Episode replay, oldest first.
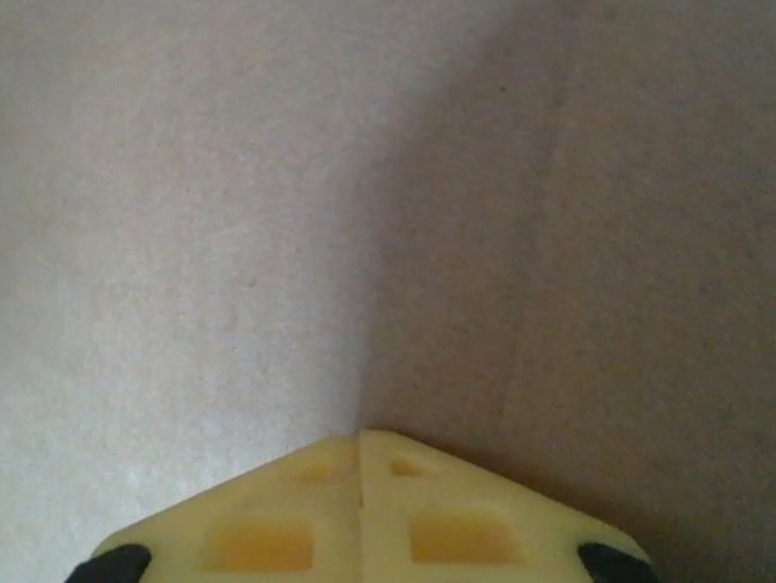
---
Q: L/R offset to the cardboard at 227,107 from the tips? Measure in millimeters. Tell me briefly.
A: 19 millimeters left to line up with the cardboard at 227,107.
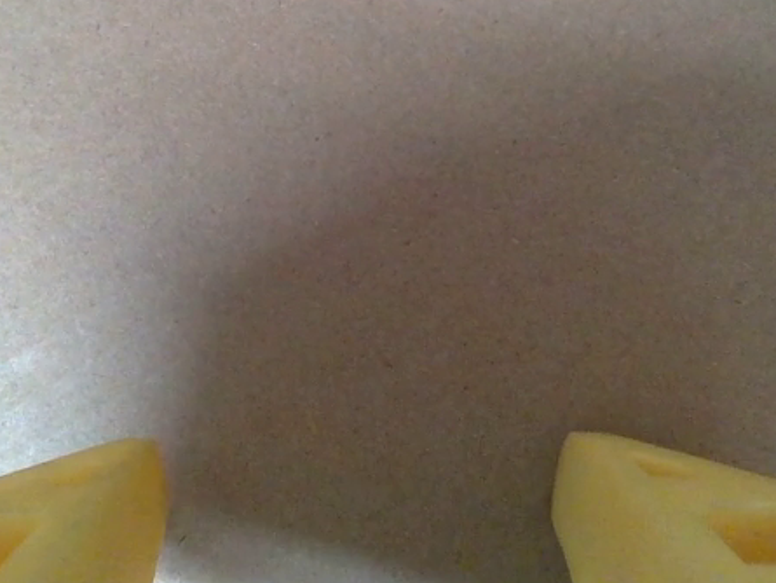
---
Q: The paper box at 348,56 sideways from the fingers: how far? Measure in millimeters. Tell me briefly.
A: Probably 2 millimeters left.
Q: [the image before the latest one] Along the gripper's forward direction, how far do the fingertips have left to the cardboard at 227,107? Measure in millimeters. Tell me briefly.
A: 28 millimeters ahead.
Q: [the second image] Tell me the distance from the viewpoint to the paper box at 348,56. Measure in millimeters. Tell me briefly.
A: That's 99 millimeters.
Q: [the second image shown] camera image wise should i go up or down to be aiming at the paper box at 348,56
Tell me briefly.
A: The answer is up.
